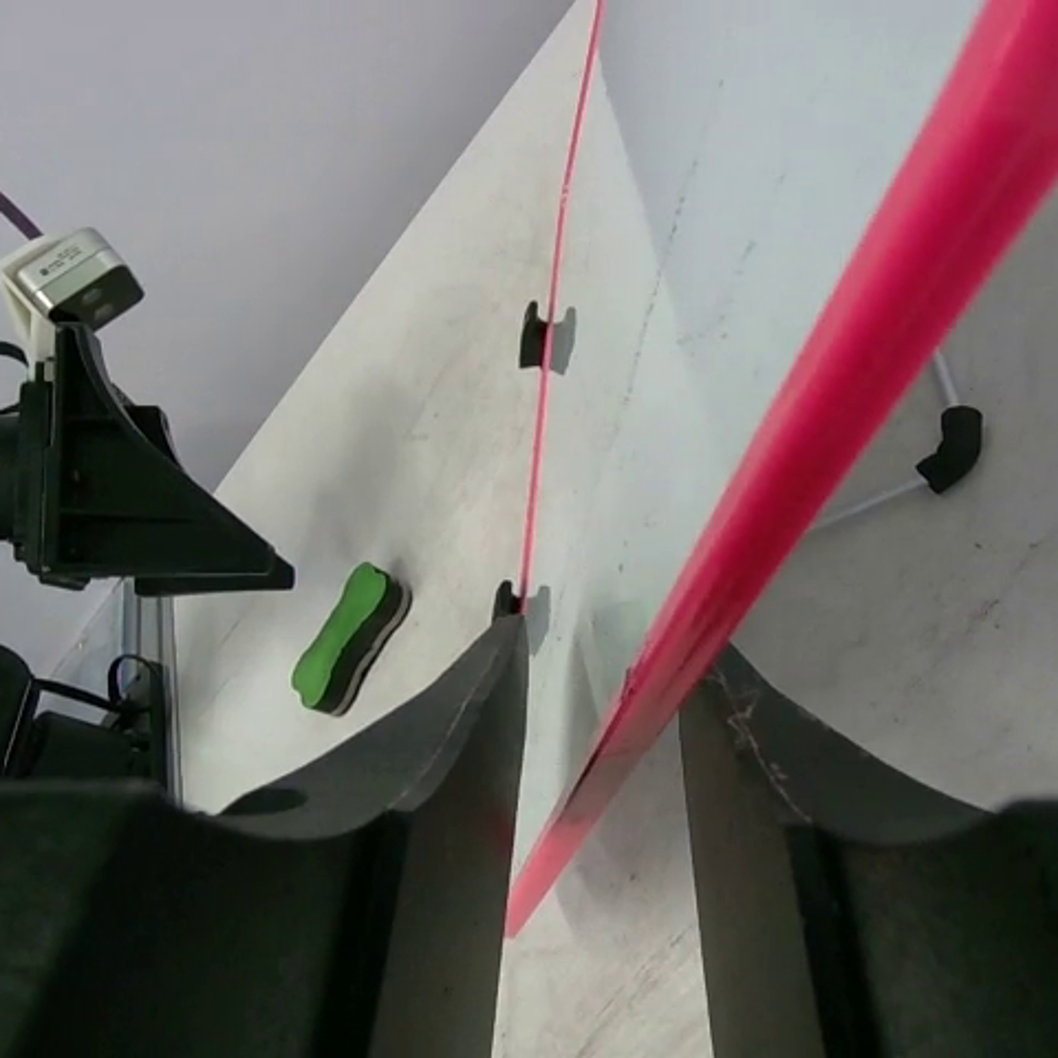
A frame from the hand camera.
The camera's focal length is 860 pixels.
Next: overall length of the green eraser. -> Somewhere around 72 millimetres.
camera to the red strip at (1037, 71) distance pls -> Approximately 45 millimetres.
